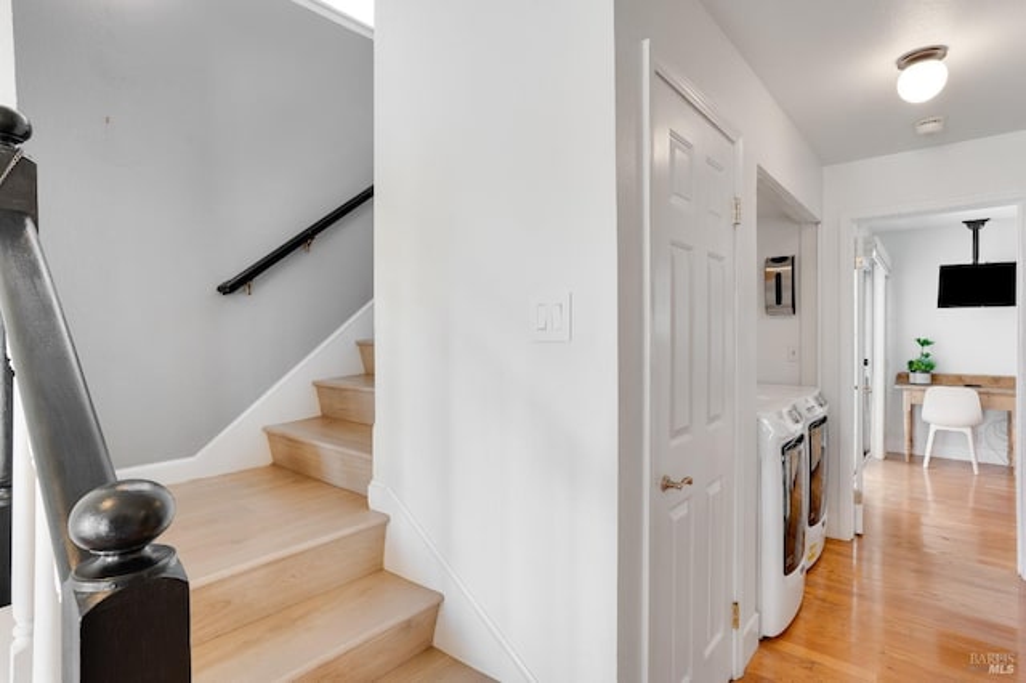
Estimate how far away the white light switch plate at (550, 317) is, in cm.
137.6
